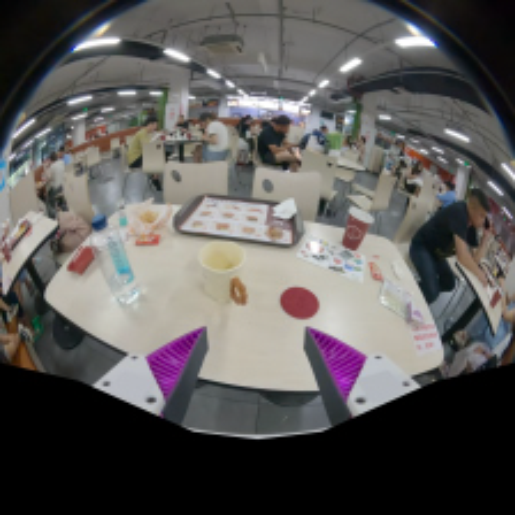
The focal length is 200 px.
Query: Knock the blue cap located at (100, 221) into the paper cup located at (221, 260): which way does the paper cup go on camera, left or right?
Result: right
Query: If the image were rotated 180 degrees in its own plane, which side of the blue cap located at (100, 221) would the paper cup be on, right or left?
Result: left
